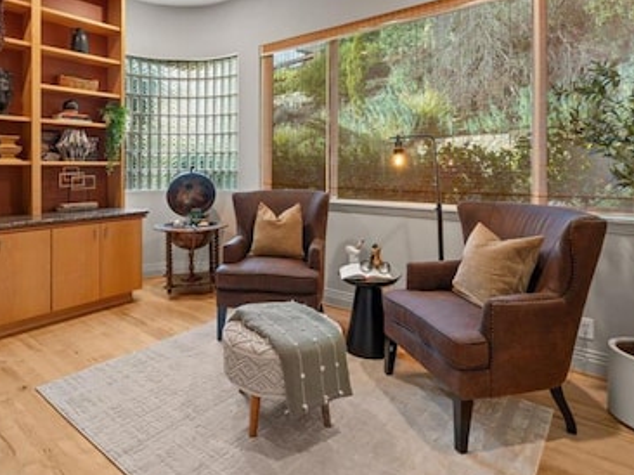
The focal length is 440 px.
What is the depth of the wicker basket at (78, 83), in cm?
392.1
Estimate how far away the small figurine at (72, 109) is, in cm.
385.7
